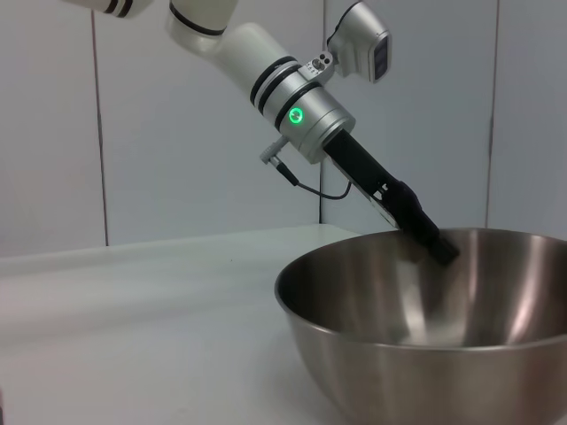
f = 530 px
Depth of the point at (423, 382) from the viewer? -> 26.9 centimetres
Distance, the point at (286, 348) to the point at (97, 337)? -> 17.6 centimetres
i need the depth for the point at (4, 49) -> 76.0 centimetres
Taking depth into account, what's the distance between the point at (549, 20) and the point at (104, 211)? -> 67.4 centimetres
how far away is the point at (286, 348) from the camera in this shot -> 47.6 centimetres
